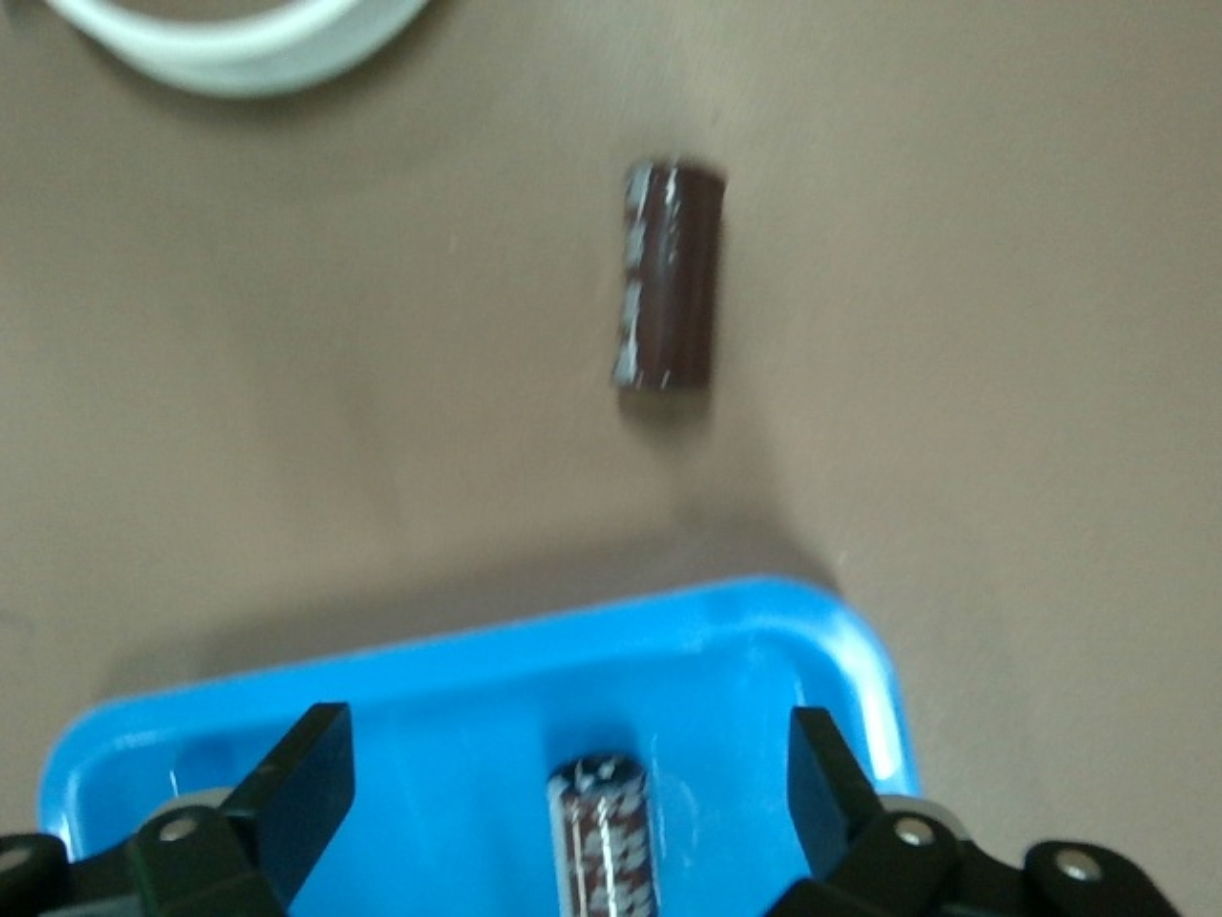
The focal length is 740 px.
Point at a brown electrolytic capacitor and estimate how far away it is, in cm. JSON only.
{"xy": [673, 211], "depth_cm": 20.1}
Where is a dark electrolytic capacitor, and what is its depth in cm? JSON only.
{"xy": [596, 793], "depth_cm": 20.8}
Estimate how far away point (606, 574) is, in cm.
23.4
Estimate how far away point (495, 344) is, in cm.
23.5
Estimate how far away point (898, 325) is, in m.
0.220
